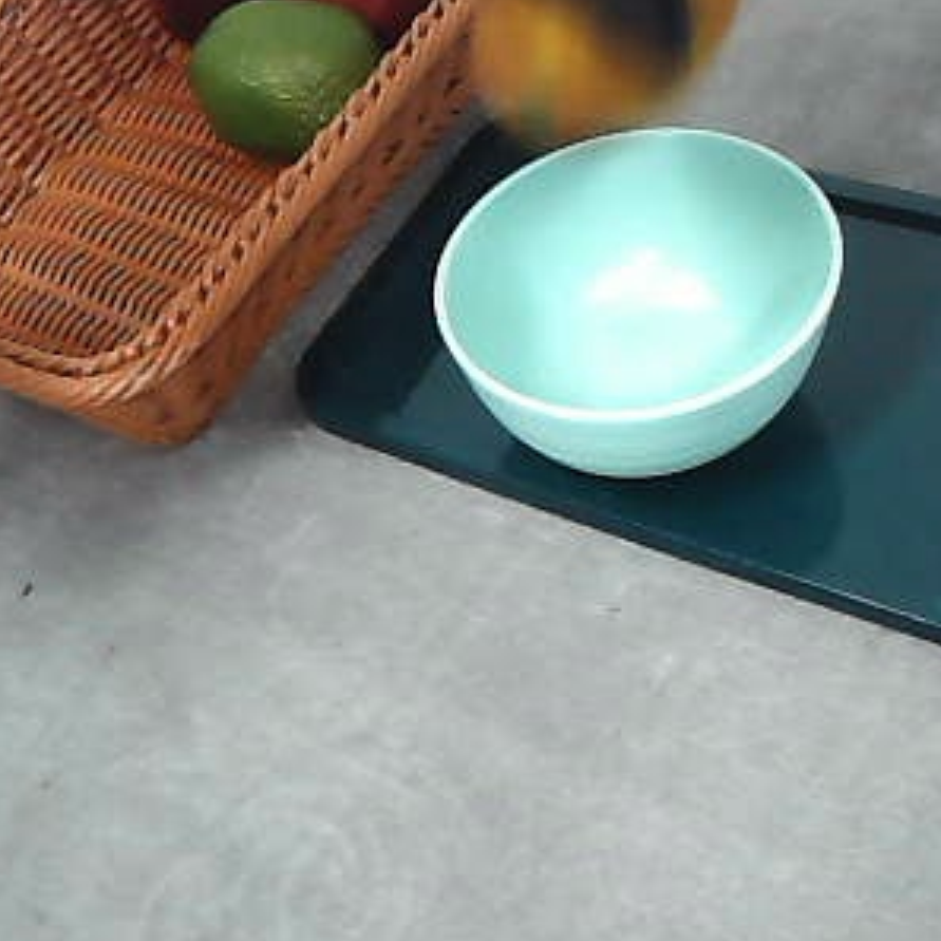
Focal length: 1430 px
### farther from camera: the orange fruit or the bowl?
bowl

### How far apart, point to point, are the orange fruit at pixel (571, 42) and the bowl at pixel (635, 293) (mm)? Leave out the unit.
161

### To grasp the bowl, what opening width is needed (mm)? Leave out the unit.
119

